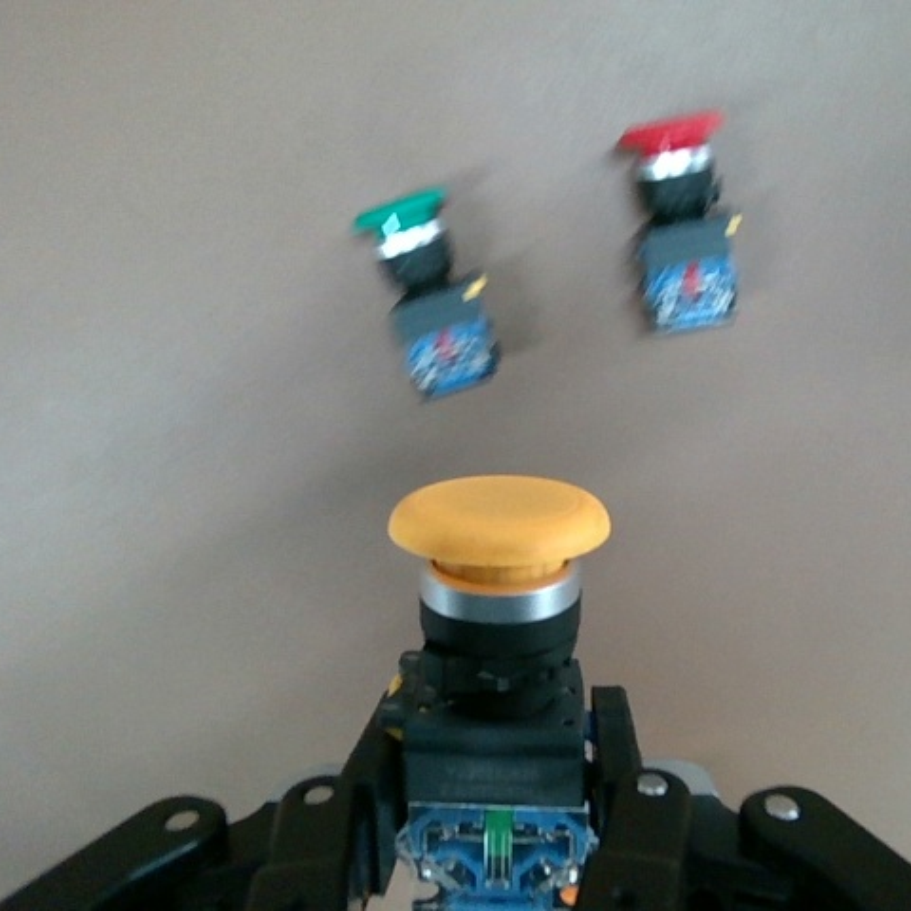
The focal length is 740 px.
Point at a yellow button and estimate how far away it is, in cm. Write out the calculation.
Position in the image: (490, 530)
Opposite edges: (390, 530), (608, 530)
Span in pixels = 608 - 390 = 218 px
Real span ≈ 3.9 cm
Depth = focal length * real span / span in pixels = 740 * 3.9 / 218 = 13.2 cm
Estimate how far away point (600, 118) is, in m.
0.295
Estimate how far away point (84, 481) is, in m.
0.357
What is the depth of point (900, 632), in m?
0.373
